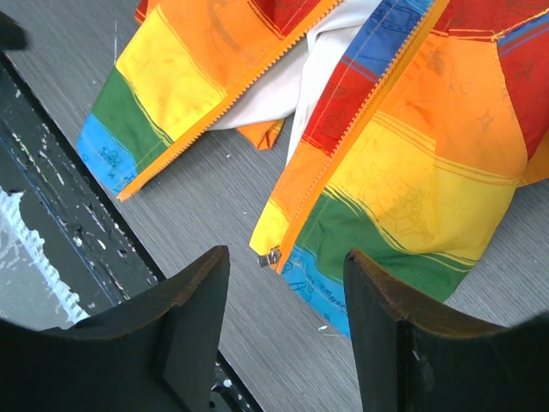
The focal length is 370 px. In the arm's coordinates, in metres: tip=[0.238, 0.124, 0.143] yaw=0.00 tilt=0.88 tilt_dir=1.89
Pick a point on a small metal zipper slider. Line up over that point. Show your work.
Small metal zipper slider: at (269, 259)
Spot straight below the gripper: (339, 231)
Offset right in the image ~ -0.067 m
Offset up in the image ~ -0.029 m
Image right, in the arm's axes = (cos(yaw), sin(yaw)) = (cos(0.00), sin(0.00)) = (1.000, 0.000)
Image up, in the arm's axes = (-sin(yaw), cos(yaw)) = (0.000, 1.000)
Move = offset right * image right + offset up * image up = -0.067 * (1.000, 0.000) + (-0.029) * (0.000, 1.000) = (-0.067, -0.029) m
New position = tip + move = (0.238, 0.124) + (-0.067, -0.029) = (0.171, 0.095) m
Length of the move = sqrt((-0.067)**2 + (-0.029)**2) = 0.073 m
Lined up already (within 0.02 m)? 0.073 >= 0.02, so no
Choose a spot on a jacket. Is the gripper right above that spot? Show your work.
Jacket: at (489, 94)
Spot straight below the gripper: (339, 231)
Offset right in the image ~ 0.078 m
Offset up in the image ~ 0.069 m
Image right, in the arm's axes = (cos(yaw), sin(yaw)) = (cos(0.00), sin(0.00)) = (1.000, 0.000)
Image up, in the arm's axes = (-sin(yaw), cos(yaw)) = (0.000, 1.000)
Move = offset right * image right + offset up * image up = 0.078 * (1.000, 0.000) + 0.069 * (0.000, 1.000) = (0.078, 0.069) m
New position = tip + move = (0.238, 0.124) + (0.078, 0.069) = (0.316, 0.193) m
Length of the move = sqrt(0.078**2 + 0.069**2) = 0.104 m
Lined up (within 0.02 m)? 0.104 >= 0.02, so no
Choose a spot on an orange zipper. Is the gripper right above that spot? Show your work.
Orange zipper: at (251, 79)
Spot straight below the gripper: (339, 231)
Offset right in the image ~ -0.060 m
Offset up in the image ~ 0.102 m
Image right, in the arm's axes = (cos(yaw), sin(yaw)) = (cos(0.00), sin(0.00)) = (1.000, 0.000)
Image up, in the arm's axes = (-sin(yaw), cos(yaw)) = (0.000, 1.000)
Move = offset right * image right + offset up * image up = -0.060 * (1.000, 0.000) + 0.102 * (0.000, 1.000) = (-0.060, 0.102) m
New position = tip + move = (0.238, 0.124) + (-0.060, 0.102) = (0.178, 0.226) m
Length of the move = sqrt((-0.060)**2 + 0.102**2) = 0.118 m
Lined up (within 0.02 m)? 0.118 >= 0.02, so no
